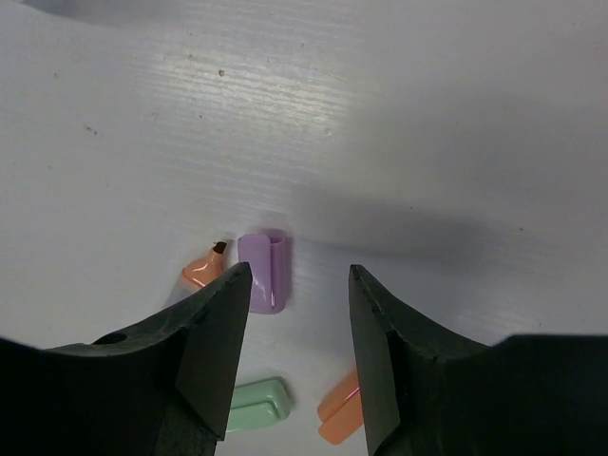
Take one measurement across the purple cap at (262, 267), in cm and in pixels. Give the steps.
Physical size ≈ 4.1 cm
Opposite edges: (261, 233), (264, 312)
Size in pixels = √((264 − 261)² + (312 − 233)²) = 79 px
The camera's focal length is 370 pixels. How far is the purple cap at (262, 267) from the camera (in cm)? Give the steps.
Depth = focal length × physical size ÷ size in pixels = 370 × 4.1 ÷ 79 = 19.2 cm
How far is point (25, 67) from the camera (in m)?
0.19
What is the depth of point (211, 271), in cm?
19.1
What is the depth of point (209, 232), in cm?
19.5
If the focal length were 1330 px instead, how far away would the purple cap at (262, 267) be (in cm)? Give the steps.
Depth = focal length × physical size ÷ size in pixels = 1330 × 4.1 ÷ 79 = 69.0 cm
